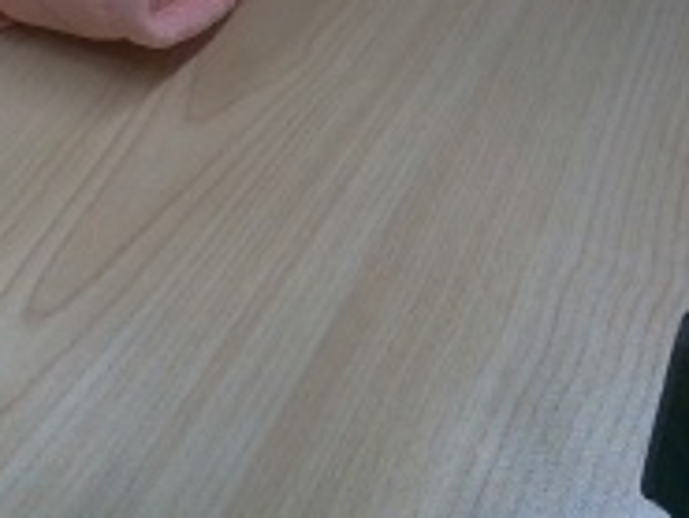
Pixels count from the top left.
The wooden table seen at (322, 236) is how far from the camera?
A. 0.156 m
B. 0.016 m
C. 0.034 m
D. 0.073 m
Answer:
A
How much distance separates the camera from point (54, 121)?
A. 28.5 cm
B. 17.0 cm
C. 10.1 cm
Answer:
B
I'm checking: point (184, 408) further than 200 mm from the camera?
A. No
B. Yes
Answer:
A
